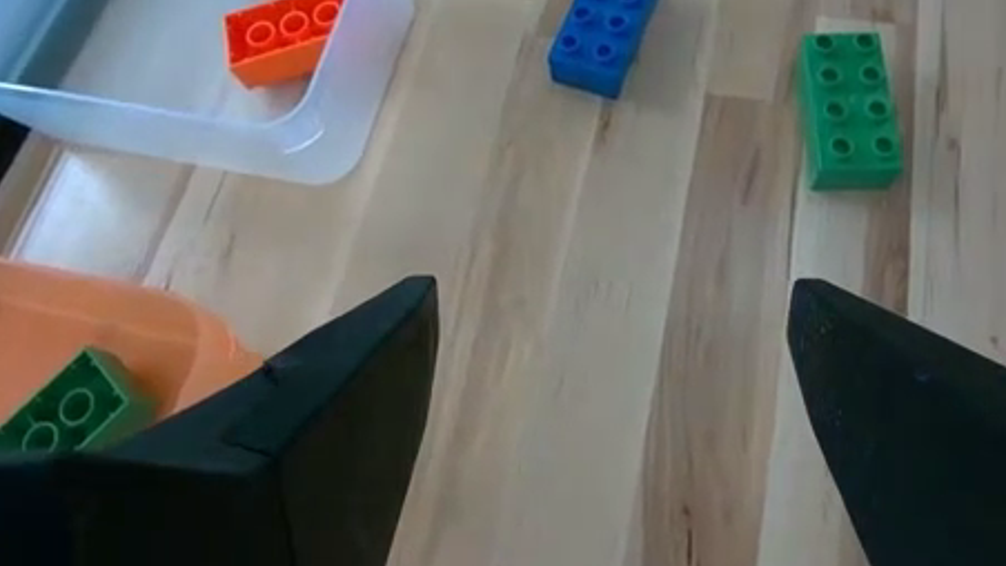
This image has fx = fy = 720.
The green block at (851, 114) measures 3.3 centimeters across.
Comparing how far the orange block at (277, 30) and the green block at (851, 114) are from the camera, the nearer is the green block.
